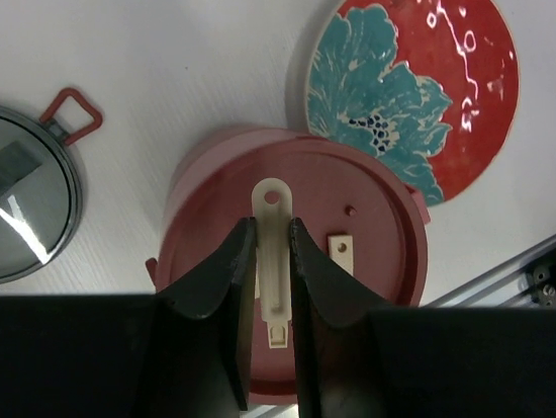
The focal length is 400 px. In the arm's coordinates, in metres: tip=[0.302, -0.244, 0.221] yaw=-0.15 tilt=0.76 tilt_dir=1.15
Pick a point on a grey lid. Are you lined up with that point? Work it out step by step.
Grey lid: pixel (10, 186)
Where the gripper would land, going straight down: (270, 227)
Error right in the image: about -0.149 m
Error up in the image: about -0.003 m
Image right, in the arm's axes = (cos(yaw), sin(yaw)) = (cos(-0.15), sin(-0.15)) = (0.989, -0.149)
Image up, in the arm's axes = (-sin(yaw), cos(yaw)) = (0.149, 0.989)
Move = error right * image right + error up * image up = -0.149 * (0.989, -0.149) + (-0.003) * (0.149, 0.989) = (-0.148, 0.019) m
New position = tip + move = (0.302, -0.244) + (-0.148, 0.019) = (0.154, -0.225) m
Distance to move = sqrt((-0.148)^2 + 0.019^2) = 0.149 m
Lined up (within 0.02 m)? 0.149 >= 0.02, so no
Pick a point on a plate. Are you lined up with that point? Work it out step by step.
Plate: pixel (411, 84)
Where the gripper would land, going straight down: (270, 227)
Error right in the image: about 0.180 m
Error up in the image: about 0.071 m
Image right, in the arm's axes = (cos(yaw), sin(yaw)) = (cos(-0.15), sin(-0.15)) = (0.989, -0.149)
Image up, in the arm's axes = (-sin(yaw), cos(yaw)) = (0.149, 0.989)
Move = error right * image right + error up * image up = 0.180 * (0.989, -0.149) + 0.071 * (0.149, 0.989) = (0.189, 0.043) m
New position = tip + move = (0.302, -0.244) + (0.189, 0.043) = (0.491, -0.201) m
Distance to move = sqrt(0.189^2 + 0.043^2) = 0.194 m
Lined up (within 0.02 m)? 0.194 >= 0.02, so no
